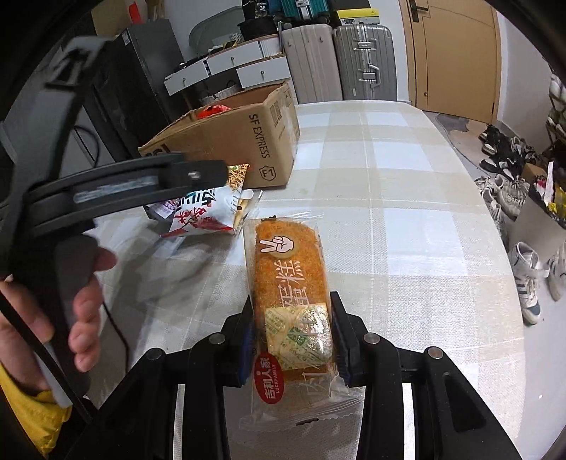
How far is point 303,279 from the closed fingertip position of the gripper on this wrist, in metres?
0.028

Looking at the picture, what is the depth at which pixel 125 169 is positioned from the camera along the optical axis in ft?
0.277

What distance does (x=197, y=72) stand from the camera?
1238 millimetres

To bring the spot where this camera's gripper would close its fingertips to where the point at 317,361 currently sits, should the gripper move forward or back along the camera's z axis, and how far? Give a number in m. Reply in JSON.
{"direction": "back", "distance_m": 0.043}

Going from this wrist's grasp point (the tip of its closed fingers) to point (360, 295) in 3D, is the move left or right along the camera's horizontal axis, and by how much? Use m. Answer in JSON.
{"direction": "right", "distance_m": 0.052}

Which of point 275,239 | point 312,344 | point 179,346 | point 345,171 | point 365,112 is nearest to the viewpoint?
point 312,344

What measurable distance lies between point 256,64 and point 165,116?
982 mm

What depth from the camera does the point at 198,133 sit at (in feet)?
0.701

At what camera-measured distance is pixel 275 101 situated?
21.1 cm

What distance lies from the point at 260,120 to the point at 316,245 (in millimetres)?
155

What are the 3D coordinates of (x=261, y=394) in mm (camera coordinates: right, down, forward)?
(-15, 69, 84)

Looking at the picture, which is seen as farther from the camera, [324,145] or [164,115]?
[164,115]

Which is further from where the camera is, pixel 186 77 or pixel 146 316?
pixel 186 77

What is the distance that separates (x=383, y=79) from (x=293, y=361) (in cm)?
176.3

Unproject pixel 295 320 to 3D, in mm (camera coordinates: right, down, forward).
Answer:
(1, 34, 95)

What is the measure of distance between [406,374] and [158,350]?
9.7 centimetres

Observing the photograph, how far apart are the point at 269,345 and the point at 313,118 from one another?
0.456 metres

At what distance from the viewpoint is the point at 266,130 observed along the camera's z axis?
20.6cm

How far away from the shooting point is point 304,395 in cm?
8.5

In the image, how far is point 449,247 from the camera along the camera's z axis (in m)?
0.169

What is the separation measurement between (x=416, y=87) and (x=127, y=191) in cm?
225.7

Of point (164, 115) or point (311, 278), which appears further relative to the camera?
point (164, 115)

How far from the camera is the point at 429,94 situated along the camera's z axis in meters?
1.362

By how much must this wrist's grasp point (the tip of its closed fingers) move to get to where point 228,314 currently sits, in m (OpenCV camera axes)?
(-0.059, 0.025, 0.053)

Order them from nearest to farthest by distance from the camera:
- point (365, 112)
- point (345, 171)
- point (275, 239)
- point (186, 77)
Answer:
point (275, 239), point (345, 171), point (365, 112), point (186, 77)

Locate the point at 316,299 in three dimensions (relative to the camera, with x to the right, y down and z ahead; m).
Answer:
(0.011, 0.026, 0.103)

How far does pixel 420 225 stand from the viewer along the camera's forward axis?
0.192 meters
